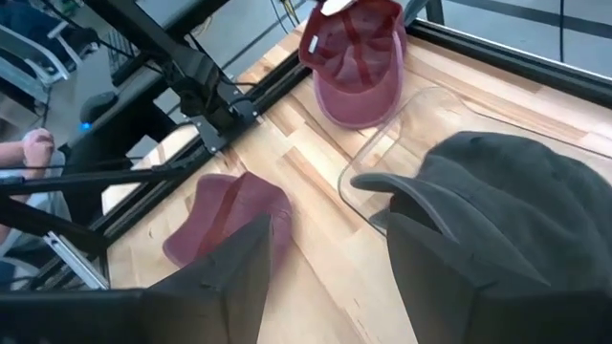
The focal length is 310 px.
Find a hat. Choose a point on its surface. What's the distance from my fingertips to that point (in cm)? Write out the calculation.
Where the fingertips would meet: at (333, 227), depth ≈ 10.9 cm
Hat: at (351, 51), depth ≈ 58.9 cm
Ahead = object depth - fingertip depth = 58.9 - 10.9 = 48.0 cm
Right of the fingertips ≈ 8.1 cm
Down from the fingertips ≈ -25.3 cm
Total distance = √(ahead² + right² + down²) = √(48.0² + 8.1² + (-25.3)²) = 54.9 cm
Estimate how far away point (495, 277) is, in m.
0.063
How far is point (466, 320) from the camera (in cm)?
6.4
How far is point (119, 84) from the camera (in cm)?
89.8
